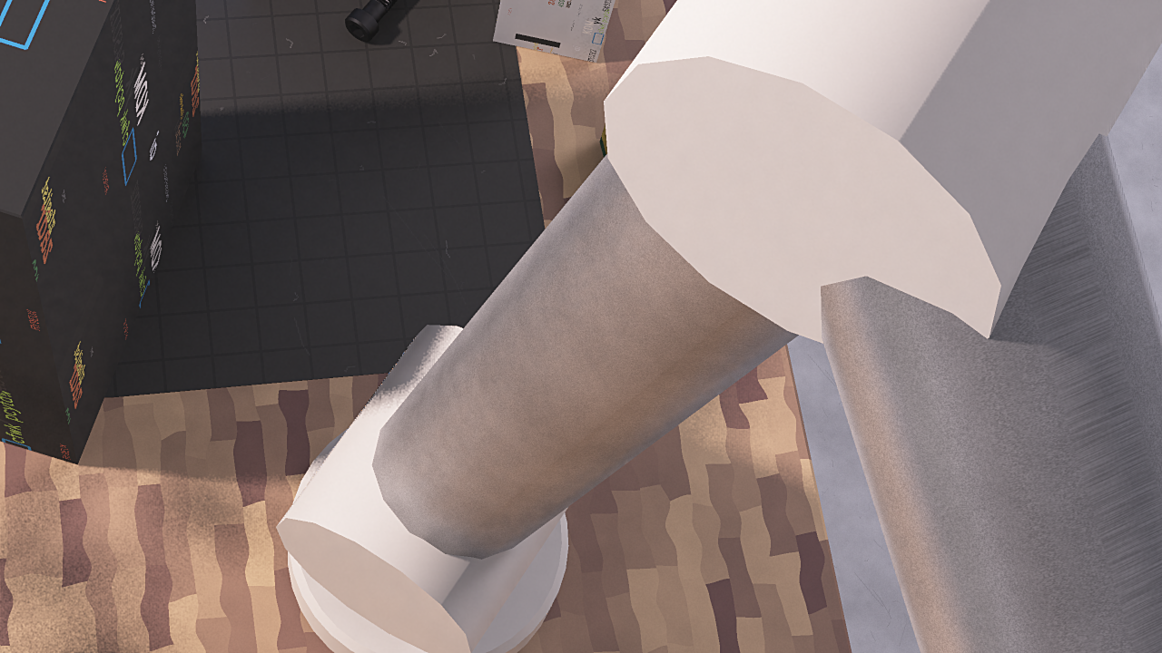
**Question:** Quick check: how far is pixel (304, 464) from pixel (407, 372) (meters)? Round it. Digits only.
**Answer:** 0.14

**Question:** Pixel (159, 8) closer than pixel (192, 407)?
**Answer:** Yes

**Question:** Can you estimate how far pixel (159, 8) is from pixel (320, 619) (meters)? Round it. Digits only.
**Answer:** 0.31

**Question:** I'd like the distance from the camera to pixel (204, 611). Use meters. Round it. Digits only.
**Answer:** 1.06

